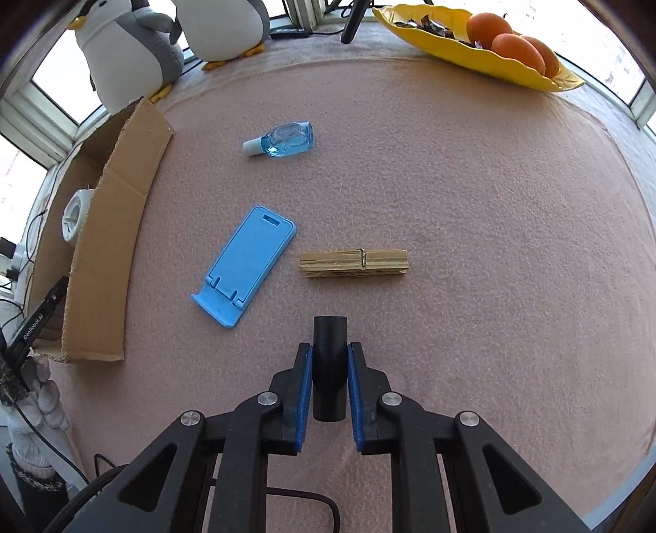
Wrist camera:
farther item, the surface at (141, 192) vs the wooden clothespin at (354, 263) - The surface at (141, 192)
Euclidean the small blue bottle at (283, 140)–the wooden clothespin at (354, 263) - 0.109 m
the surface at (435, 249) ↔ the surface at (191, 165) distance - 0.215 m
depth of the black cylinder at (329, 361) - 0.113 m
